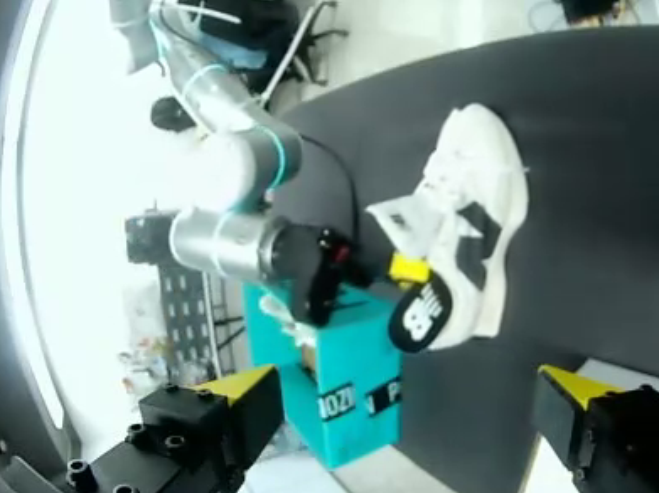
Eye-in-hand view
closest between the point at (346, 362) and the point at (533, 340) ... the point at (533, 340)
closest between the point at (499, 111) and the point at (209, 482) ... the point at (209, 482)
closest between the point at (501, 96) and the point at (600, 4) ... the point at (501, 96)
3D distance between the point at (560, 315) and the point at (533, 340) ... 5.0 centimetres
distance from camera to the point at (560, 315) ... 32.2 centimetres
